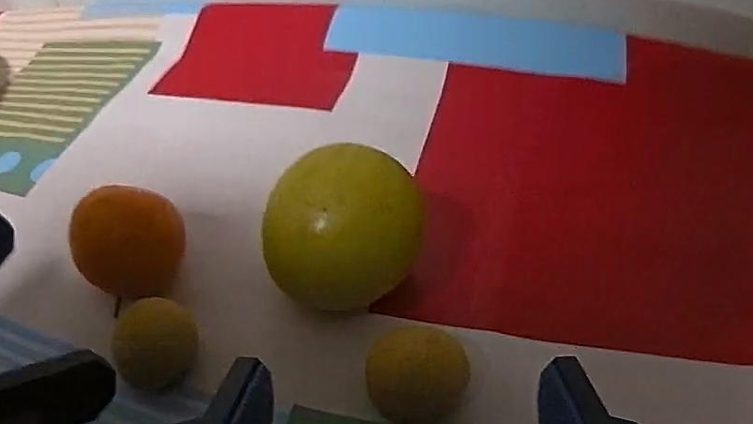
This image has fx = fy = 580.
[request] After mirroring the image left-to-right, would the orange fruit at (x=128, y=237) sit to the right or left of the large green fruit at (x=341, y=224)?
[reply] right
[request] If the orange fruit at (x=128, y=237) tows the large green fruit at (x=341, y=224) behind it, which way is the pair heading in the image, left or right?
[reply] left
